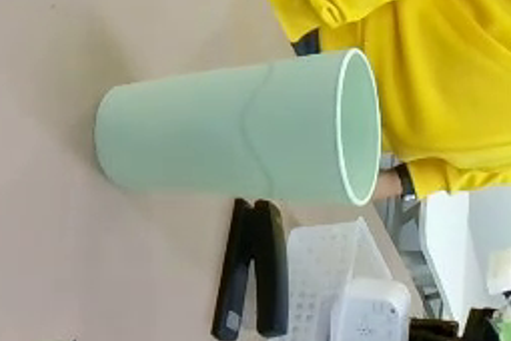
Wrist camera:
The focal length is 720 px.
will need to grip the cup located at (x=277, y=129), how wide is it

72 mm.

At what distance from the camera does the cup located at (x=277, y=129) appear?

379 mm.

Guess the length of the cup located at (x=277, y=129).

176 mm.

